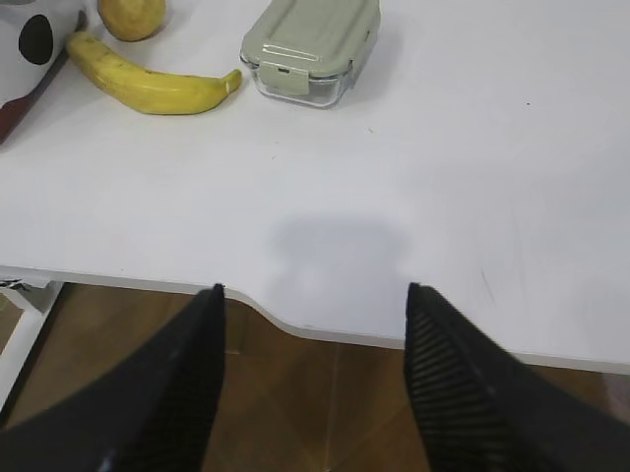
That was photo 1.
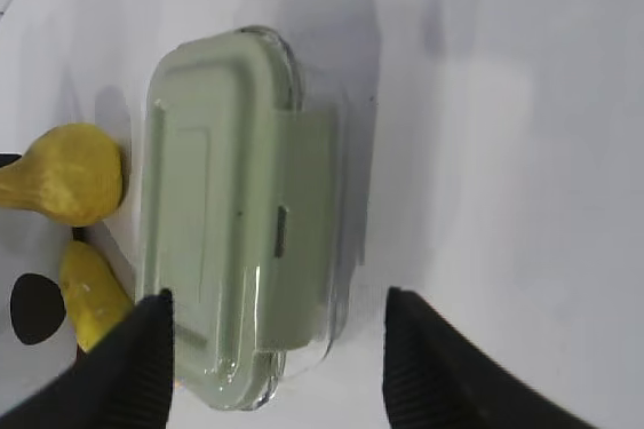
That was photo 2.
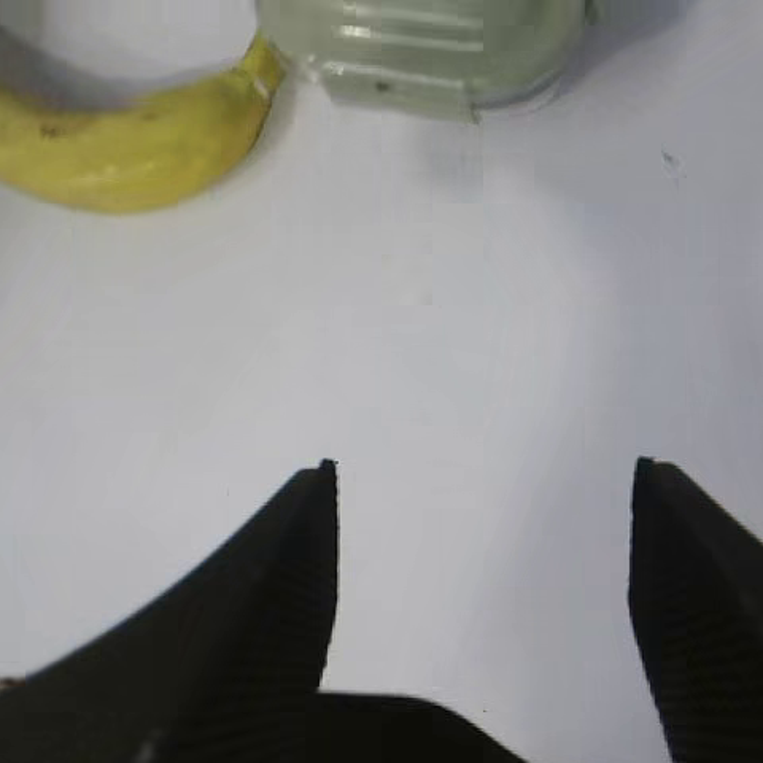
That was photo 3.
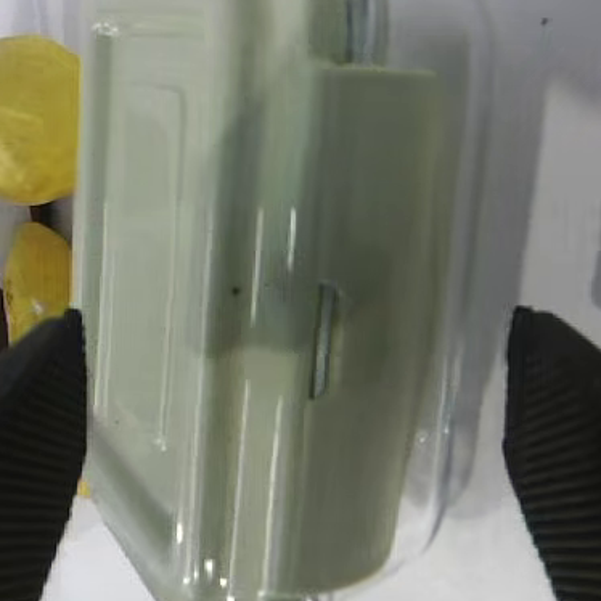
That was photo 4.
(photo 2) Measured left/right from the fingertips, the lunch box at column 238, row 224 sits 1.2 cm to the left.
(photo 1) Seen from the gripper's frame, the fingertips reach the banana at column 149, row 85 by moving 14.0 cm to the left, 0.2 cm up and 35.1 cm forward.
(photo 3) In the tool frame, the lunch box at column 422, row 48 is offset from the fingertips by 1.4 cm to the left, 6.0 cm up and 14.3 cm forward.
